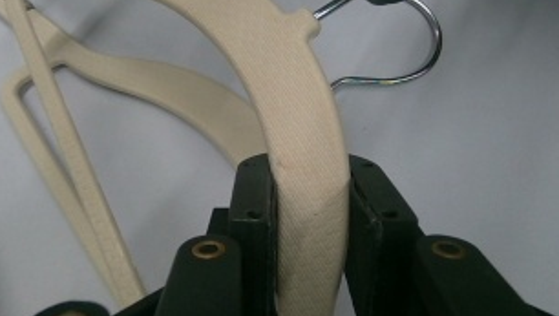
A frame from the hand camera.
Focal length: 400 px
1. Find the metal hook and give the pixel.
(437,39)
